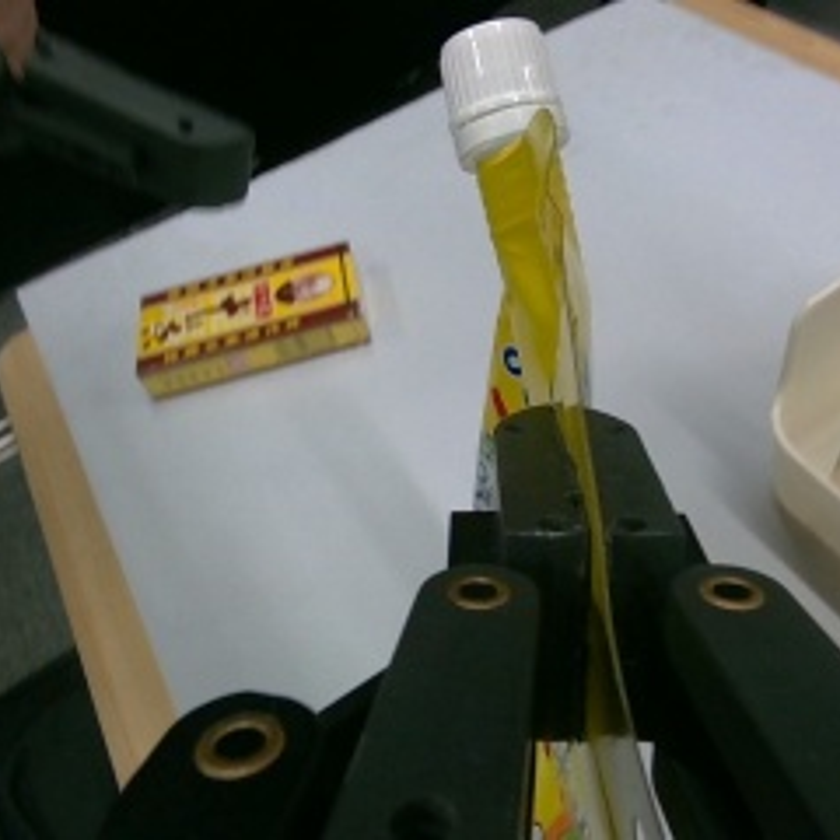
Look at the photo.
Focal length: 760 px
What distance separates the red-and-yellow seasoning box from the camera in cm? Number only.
39.9
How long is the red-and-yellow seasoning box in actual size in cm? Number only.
12.0
